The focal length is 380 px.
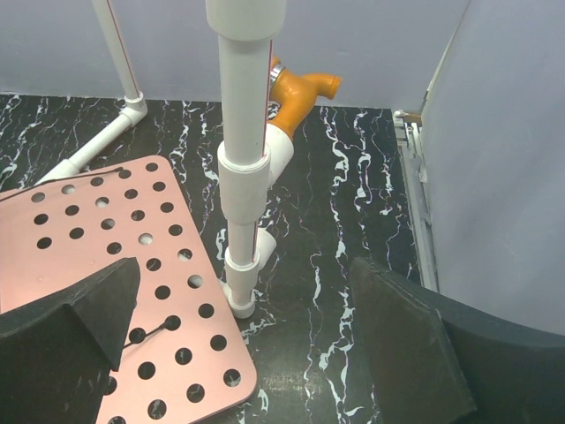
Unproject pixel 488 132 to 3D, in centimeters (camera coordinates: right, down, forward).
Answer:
(24.6, -9.5, 48.1)

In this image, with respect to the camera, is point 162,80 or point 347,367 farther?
point 162,80

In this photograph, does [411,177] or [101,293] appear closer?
[101,293]

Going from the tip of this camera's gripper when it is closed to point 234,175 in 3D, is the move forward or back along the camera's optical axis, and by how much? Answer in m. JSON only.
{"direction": "forward", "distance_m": 0.088}

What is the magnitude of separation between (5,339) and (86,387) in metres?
0.039

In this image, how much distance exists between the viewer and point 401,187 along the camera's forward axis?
643 millimetres

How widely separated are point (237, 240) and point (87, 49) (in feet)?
1.745

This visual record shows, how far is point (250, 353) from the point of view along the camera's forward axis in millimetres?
486

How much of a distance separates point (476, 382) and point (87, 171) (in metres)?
0.611

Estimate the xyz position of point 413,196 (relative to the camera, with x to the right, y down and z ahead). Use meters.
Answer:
(0.209, -0.025, 0.636)

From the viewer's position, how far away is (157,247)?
1.673 feet

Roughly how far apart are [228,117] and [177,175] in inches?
17.60

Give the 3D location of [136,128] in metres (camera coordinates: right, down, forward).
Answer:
(-0.266, -0.152, 0.676)

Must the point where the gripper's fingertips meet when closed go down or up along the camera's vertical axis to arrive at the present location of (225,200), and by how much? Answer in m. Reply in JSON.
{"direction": "up", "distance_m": 0.029}

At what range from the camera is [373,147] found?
0.686 metres

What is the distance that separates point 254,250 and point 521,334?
0.920 feet

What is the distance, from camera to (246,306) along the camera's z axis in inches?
18.35

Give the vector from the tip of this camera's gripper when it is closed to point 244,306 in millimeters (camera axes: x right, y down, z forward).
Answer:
(-31, 95, 318)

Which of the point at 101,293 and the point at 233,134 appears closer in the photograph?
the point at 101,293

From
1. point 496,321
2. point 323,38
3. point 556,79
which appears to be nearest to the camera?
point 496,321

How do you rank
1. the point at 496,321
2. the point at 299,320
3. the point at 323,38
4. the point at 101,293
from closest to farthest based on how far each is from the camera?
the point at 496,321
the point at 101,293
the point at 299,320
the point at 323,38

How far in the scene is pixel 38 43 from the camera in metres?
0.626

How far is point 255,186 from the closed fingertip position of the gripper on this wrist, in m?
0.107

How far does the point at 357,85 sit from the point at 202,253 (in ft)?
1.377

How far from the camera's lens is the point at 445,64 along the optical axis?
0.646m

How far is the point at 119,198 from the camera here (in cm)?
55.1

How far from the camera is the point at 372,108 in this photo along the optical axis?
0.738 m
